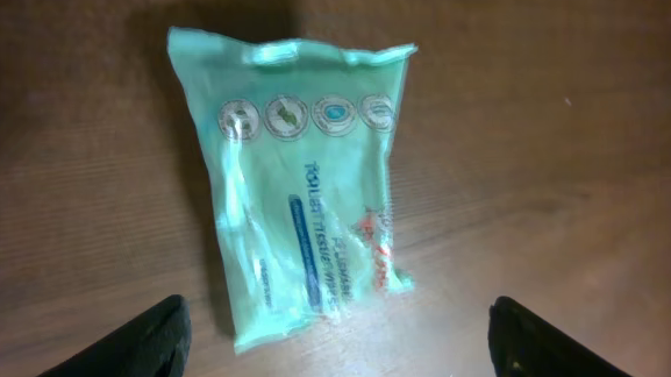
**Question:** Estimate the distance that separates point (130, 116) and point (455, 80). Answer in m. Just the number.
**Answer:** 0.164

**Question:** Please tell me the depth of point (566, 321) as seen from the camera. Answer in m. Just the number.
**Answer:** 0.338

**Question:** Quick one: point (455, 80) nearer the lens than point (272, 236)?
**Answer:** no

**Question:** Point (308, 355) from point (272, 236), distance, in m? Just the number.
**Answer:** 0.090

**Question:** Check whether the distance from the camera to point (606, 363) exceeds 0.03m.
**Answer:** yes

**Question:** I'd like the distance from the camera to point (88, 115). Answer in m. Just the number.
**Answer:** 0.127

